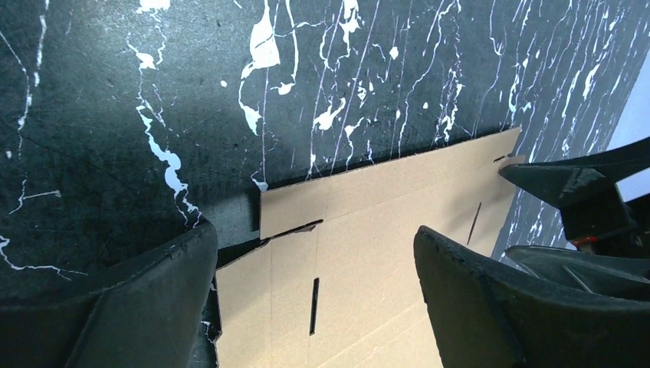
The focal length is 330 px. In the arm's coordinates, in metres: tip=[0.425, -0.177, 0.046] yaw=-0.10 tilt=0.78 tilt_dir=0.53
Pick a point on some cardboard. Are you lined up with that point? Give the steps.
Cardboard: at (323, 307)
Spot straight below the gripper: (283, 205)
Gap right in the picture ≈ 0.028 m
Gap up in the picture ≈ -0.088 m
Picture right, in the arm's axes = (cos(yaw), sin(yaw)) = (cos(-0.10), sin(-0.10)) = (0.995, -0.100)
Picture up, in the arm's axes = (-sin(yaw), cos(yaw)) = (0.100, 0.995)
Move = gap right × picture right + gap up × picture up = 0.028 × (0.995, -0.100) + (-0.088) × (0.100, 0.995) = (0.019, -0.090) m
New position = tip + move = (0.425, -0.177) + (0.019, -0.090) = (0.444, -0.267) m
Distance to move = √(0.019² + (-0.090)²) = 0.092 m
Lined up (within 0.02 m)? 0.092 ≥ 0.02, so no
